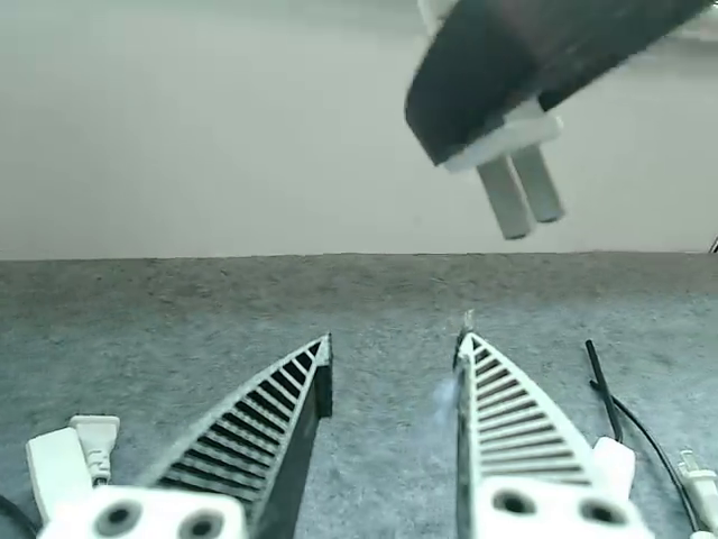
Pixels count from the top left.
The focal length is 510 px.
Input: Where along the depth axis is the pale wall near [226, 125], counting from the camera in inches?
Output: 16.5
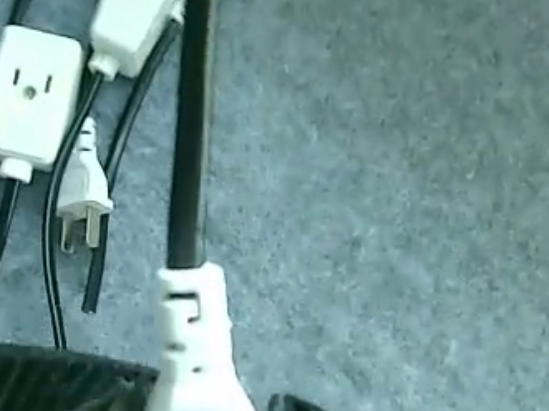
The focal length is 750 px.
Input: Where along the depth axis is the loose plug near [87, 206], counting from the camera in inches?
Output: 11.1
